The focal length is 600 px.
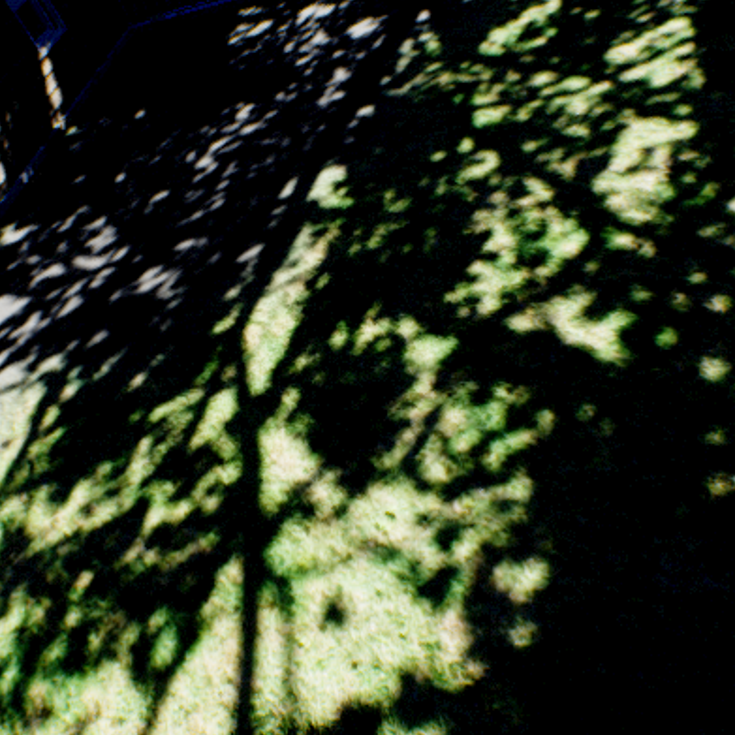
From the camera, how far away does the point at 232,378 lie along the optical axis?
5749mm

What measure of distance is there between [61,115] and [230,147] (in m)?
4.14

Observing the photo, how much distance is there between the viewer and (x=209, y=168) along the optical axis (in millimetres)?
8131

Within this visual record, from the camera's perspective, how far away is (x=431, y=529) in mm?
4464

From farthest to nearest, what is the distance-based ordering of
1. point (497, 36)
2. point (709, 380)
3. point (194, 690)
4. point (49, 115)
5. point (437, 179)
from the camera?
point (49, 115), point (497, 36), point (437, 179), point (709, 380), point (194, 690)

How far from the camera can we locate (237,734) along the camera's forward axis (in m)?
3.99

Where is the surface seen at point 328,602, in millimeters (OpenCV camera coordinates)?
(-293, 1626, 4336)

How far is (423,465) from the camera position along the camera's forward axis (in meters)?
4.76

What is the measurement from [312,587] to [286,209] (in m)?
4.44

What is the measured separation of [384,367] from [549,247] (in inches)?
77.1

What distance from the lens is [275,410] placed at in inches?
213

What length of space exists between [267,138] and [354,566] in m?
6.14

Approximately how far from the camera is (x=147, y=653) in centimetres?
442

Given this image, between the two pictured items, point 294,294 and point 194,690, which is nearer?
point 194,690

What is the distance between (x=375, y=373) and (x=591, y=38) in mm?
5523

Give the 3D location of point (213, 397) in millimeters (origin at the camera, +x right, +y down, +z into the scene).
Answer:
(-1482, 274, 5671)

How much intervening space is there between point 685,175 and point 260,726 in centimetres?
583

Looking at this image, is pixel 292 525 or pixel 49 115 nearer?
pixel 292 525

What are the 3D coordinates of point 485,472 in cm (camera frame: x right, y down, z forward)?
(86, 76, 461)

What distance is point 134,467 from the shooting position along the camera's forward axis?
542 cm

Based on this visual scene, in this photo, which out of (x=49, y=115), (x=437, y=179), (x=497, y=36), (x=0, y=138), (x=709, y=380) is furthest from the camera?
(x=49, y=115)

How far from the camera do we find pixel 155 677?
170 inches

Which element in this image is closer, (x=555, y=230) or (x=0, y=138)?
(x=555, y=230)
